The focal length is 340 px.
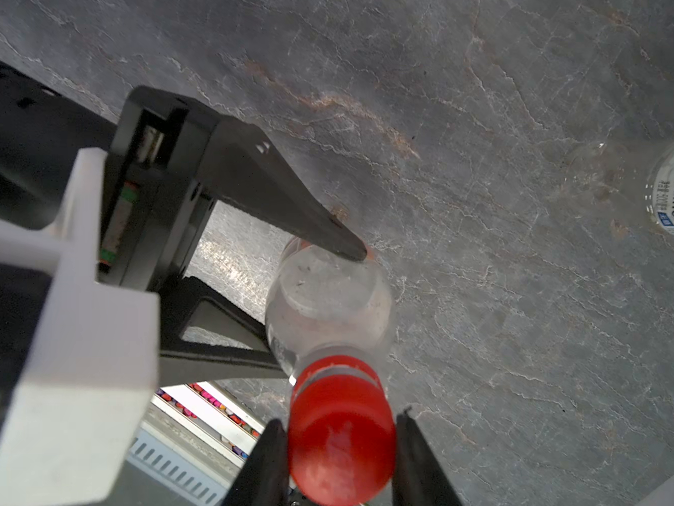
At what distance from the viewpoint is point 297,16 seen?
27.8cm

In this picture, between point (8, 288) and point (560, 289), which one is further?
point (560, 289)

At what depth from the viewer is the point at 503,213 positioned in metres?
0.329

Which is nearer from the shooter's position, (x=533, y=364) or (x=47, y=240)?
(x=47, y=240)

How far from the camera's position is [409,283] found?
1.124 feet

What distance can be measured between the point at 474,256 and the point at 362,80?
0.620 ft

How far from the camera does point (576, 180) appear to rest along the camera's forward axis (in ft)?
1.066

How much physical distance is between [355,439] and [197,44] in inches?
12.03

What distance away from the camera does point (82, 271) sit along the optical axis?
0.073 metres

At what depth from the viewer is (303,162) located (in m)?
0.307

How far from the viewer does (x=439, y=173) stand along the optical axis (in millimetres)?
317

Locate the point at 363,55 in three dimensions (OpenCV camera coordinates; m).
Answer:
(0.023, -0.157, 0.288)

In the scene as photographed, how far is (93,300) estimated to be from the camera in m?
0.070

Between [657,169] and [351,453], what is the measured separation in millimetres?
282

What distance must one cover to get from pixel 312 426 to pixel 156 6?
322mm

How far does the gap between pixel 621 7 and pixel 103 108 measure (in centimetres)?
45.2

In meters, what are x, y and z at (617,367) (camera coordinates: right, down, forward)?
(0.315, 0.120, 0.383)

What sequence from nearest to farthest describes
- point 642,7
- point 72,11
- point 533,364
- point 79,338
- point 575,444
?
point 79,338
point 72,11
point 642,7
point 533,364
point 575,444

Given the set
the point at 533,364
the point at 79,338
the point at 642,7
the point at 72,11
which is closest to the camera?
the point at 79,338

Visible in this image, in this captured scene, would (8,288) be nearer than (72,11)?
Yes

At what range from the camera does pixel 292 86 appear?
29.1cm

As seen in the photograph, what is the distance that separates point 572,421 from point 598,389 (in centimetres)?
4.6

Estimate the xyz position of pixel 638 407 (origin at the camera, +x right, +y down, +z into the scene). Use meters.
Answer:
(0.352, 0.169, 0.399)
